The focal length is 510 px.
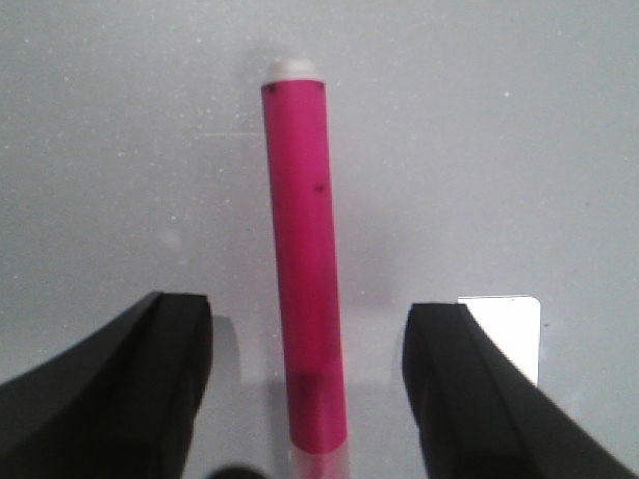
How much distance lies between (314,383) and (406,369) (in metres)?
0.027

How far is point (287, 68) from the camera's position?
126 mm

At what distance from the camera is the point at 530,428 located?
0.246 ft

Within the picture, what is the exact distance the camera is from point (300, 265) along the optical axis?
0.413 ft

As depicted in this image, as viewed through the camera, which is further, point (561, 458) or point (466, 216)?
point (466, 216)

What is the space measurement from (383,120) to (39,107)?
8.9 cm

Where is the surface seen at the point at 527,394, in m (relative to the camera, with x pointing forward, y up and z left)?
(0.084, -0.025, -0.033)

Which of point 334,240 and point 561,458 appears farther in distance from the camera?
point 334,240

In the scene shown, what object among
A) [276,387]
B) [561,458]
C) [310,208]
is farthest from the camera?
[276,387]

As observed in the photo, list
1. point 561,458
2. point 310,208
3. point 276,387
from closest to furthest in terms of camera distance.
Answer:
point 561,458 → point 310,208 → point 276,387

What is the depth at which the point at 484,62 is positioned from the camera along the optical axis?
0.136 metres

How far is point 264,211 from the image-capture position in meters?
0.138

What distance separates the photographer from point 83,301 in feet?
0.451

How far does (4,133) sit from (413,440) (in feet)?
0.453

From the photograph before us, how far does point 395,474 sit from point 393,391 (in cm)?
2.5

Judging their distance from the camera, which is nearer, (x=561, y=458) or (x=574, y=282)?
(x=561, y=458)

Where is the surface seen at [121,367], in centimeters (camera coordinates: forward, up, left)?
(8.4, -2.1, 3.2)

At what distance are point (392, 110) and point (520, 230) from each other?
49mm

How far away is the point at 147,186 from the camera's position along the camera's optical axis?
0.134 m

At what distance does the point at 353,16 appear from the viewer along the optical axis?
0.132m

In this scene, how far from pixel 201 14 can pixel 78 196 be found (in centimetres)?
5.7

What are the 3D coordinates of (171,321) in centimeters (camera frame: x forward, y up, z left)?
(10.1, -1.6, 2.9)

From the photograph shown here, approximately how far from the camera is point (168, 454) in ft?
0.263
